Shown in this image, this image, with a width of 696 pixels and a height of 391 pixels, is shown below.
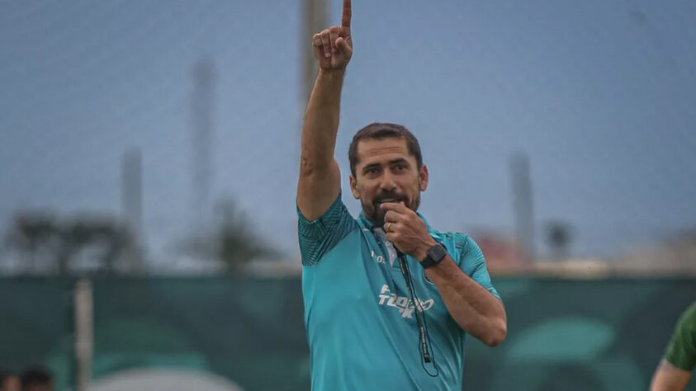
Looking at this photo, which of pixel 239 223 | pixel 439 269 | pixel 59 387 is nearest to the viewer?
pixel 439 269

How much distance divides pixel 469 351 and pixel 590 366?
3.86ft

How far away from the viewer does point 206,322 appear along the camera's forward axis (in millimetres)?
18828

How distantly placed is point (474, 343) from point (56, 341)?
3912mm

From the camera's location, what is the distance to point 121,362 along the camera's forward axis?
18484 mm

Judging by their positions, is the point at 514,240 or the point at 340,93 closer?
the point at 340,93

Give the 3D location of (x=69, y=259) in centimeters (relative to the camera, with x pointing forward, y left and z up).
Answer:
(1922, 267, -61)

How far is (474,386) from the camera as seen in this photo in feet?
62.3

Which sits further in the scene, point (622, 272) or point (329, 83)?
point (622, 272)

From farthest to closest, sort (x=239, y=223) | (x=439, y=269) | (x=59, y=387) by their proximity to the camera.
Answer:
(x=239, y=223), (x=59, y=387), (x=439, y=269)

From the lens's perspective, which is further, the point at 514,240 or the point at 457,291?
the point at 514,240

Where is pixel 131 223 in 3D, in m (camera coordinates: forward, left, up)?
(20.39, 2.20, -0.28)

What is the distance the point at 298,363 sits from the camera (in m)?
18.6

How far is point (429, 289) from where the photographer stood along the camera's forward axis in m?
6.52

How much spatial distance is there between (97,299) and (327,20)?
4535 millimetres

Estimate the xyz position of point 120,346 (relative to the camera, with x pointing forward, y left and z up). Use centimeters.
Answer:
(1855, 211, -140)

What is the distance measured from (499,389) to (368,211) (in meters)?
12.4

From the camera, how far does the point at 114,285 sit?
61.4ft

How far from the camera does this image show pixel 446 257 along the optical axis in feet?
20.3

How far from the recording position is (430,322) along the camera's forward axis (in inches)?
251

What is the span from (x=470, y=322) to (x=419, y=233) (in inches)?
12.6

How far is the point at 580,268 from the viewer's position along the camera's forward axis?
20984 mm

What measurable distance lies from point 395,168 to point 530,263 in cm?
1501
